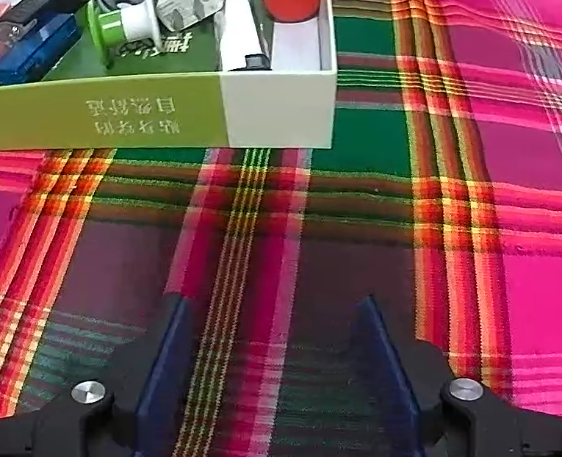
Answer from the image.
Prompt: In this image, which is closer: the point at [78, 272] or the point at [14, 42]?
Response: point at [78, 272]

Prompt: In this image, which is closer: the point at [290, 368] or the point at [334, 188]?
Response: point at [290, 368]

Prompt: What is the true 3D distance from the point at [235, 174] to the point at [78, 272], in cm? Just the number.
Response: 6.4

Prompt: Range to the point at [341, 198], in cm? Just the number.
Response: 15.1

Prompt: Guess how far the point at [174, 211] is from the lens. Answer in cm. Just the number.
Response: 15.0

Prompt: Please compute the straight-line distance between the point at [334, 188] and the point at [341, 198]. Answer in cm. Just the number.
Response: 0.5

